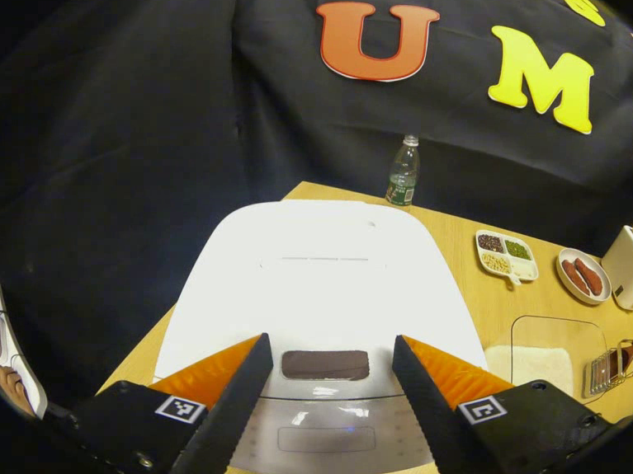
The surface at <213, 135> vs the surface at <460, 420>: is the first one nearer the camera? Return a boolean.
False

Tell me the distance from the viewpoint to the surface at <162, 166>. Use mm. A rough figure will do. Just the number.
562

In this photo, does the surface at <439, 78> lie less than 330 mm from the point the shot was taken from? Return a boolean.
False

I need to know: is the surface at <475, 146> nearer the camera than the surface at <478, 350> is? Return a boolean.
False

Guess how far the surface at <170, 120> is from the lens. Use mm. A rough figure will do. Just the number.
514

